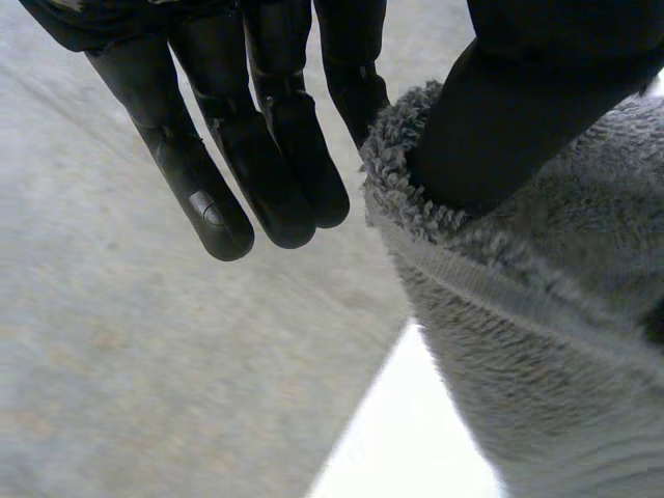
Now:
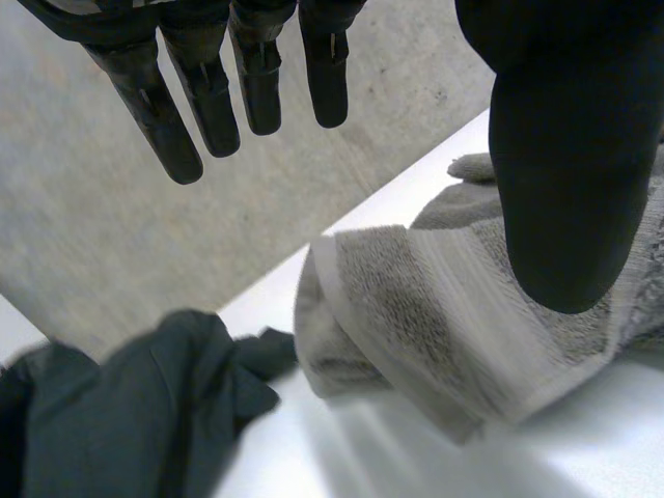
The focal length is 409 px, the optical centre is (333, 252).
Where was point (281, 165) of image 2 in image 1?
[299, 356]
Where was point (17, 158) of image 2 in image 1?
[47, 455]
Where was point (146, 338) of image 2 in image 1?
out of view
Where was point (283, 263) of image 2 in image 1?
[334, 452]
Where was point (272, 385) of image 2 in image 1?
out of view
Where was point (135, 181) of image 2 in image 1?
[166, 429]
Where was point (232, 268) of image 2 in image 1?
[286, 478]
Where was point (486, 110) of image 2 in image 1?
hidden
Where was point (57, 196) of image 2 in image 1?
[94, 478]
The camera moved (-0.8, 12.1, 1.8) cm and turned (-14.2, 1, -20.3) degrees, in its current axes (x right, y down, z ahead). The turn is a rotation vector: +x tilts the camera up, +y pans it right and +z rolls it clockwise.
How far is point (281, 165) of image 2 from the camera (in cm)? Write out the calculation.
In image 1: (299, 356)
Lens distortion: small
Without the rotation = (299, 356) rotated by (14.2, -1, 20.3) degrees = (277, 236)
Disparity in y = 236 - 165 = 71 px
Pixels from centre = 236 - 252 = -16 px
Depth = (focal length * move down - pixels from centre * move ahead) / disparity = (409 * 12.1 - (-16) * 1.8) / 71 = (4948.9 - (-28.8)) / 71 = 4977.7 / 71 = 70.1 cm
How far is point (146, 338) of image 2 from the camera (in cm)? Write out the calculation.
In image 1: out of view, so can't triangulate
Estimated depth ~ 33.1 cm
